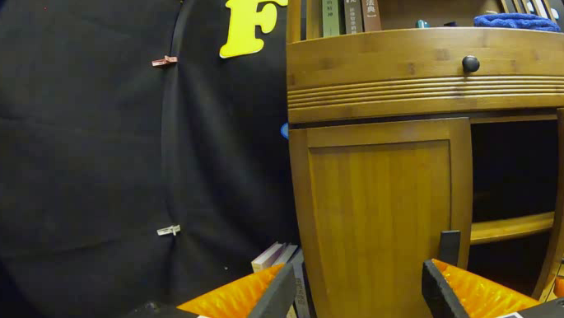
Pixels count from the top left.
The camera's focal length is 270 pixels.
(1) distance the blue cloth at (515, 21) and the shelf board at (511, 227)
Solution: 17.9 in
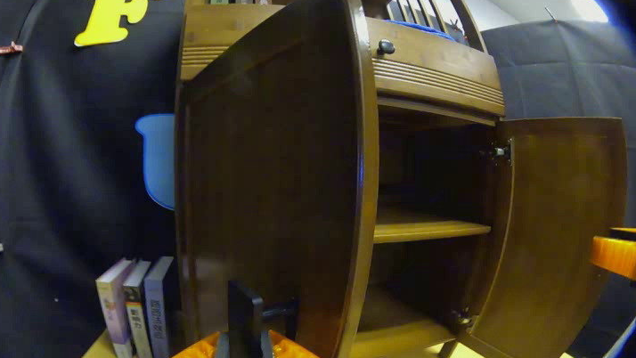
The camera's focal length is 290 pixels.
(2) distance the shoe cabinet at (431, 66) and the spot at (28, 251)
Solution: 45.5 in
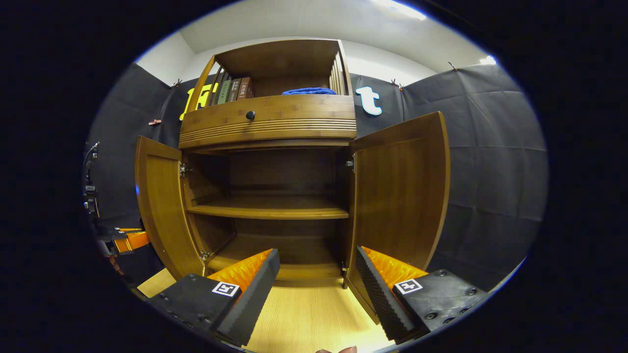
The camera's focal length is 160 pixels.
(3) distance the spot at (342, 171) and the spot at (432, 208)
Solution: 15.2 in
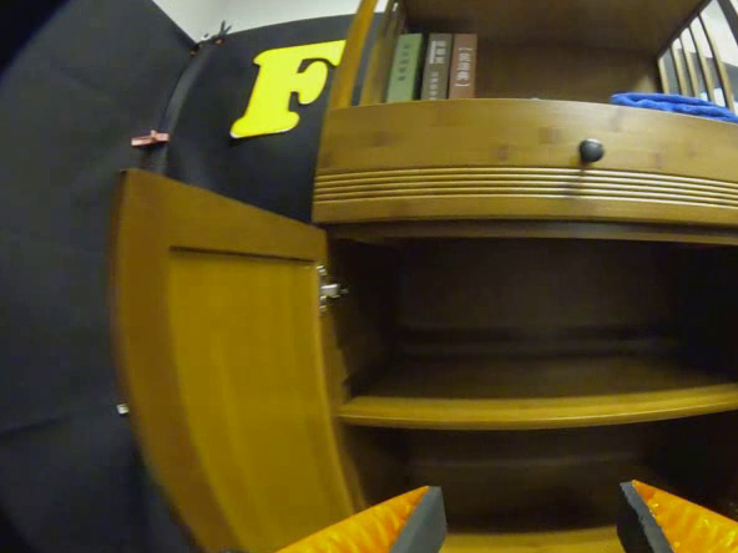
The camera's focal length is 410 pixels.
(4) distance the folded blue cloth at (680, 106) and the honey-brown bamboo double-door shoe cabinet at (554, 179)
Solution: 10.6 in
